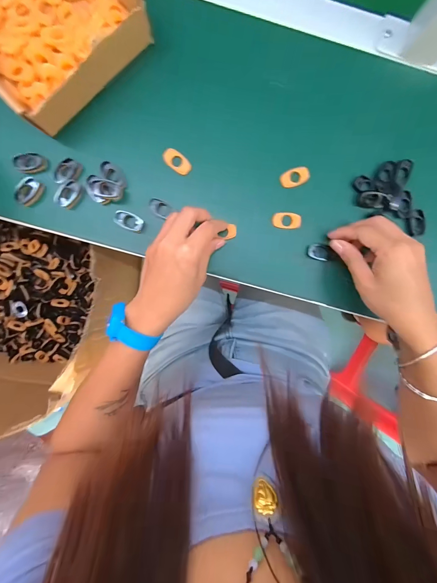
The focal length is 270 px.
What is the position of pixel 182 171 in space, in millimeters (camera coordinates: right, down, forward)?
(-42, -141, 321)

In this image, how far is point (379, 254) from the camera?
270 millimetres

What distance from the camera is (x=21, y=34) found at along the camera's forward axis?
11.56 inches

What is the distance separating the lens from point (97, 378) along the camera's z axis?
0.303m

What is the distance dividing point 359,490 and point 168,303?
0.686 ft

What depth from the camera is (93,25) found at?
287 millimetres

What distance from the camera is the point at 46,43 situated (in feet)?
0.971

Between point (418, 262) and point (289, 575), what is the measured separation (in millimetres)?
259

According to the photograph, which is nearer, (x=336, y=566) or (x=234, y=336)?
(x=336, y=566)

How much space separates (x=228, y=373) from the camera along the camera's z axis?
0.386 meters

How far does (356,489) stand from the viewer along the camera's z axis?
17.6 centimetres

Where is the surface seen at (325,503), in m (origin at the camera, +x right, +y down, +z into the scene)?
(0.067, 0.134, 0.172)

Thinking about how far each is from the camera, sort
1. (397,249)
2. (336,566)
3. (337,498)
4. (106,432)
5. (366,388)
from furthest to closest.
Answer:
(366,388) → (106,432) → (397,249) → (337,498) → (336,566)

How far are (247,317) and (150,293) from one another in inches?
10.58

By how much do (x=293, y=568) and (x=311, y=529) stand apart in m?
0.021

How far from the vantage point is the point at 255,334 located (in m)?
0.480

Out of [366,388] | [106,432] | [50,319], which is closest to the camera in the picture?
[106,432]

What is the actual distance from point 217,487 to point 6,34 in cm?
48.4

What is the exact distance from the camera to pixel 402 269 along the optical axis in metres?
0.258

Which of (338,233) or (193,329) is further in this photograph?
(193,329)

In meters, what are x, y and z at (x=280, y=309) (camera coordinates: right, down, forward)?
(0.114, 0.032, 0.505)

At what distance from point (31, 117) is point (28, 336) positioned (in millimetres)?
483
